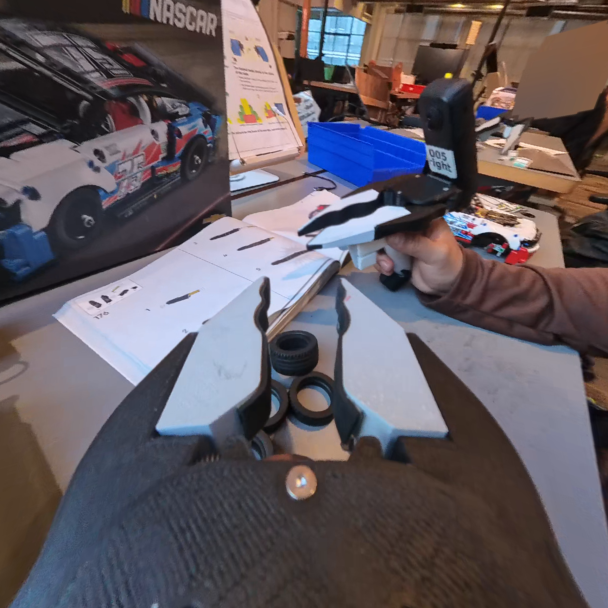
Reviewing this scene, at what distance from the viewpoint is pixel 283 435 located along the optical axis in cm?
19.4

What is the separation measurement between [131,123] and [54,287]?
0.20m

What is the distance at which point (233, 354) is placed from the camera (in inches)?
3.30

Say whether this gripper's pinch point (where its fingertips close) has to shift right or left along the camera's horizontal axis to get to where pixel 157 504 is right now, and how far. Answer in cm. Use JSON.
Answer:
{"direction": "left", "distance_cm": 2.6}

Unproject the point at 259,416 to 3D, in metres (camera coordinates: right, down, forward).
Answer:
(-0.013, 0.032, 0.074)

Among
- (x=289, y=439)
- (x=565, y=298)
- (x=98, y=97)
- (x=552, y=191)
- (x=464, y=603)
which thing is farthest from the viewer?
(x=552, y=191)

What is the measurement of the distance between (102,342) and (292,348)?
0.17 meters

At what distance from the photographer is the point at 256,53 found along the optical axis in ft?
1.67

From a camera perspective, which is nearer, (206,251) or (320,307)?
(320,307)

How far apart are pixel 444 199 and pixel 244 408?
0.874ft

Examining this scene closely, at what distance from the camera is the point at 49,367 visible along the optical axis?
214 millimetres

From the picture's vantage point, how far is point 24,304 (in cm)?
26.0

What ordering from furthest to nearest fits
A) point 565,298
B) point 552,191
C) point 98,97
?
1. point 552,191
2. point 565,298
3. point 98,97

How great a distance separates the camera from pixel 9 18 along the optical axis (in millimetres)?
182

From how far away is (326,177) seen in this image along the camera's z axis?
0.71 m

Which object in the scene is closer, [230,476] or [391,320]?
[230,476]

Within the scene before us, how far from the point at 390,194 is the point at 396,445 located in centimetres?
27.2

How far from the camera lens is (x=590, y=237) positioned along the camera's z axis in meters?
0.98

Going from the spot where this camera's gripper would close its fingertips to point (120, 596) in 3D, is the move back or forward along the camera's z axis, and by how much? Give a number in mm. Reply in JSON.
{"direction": "back", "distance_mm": 115}

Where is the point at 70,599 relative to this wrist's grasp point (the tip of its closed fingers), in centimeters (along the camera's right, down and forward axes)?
(-3.4, 5.8, -11.5)

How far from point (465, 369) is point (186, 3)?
0.46m

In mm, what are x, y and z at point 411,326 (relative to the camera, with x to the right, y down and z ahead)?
(126, 26, 300)

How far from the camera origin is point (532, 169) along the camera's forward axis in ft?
2.21

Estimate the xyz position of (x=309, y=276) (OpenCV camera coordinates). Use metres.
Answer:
(0.006, -0.033, 0.301)

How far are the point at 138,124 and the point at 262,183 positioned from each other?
0.35 m

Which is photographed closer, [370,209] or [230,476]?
[230,476]

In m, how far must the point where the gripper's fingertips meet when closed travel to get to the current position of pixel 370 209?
0.17
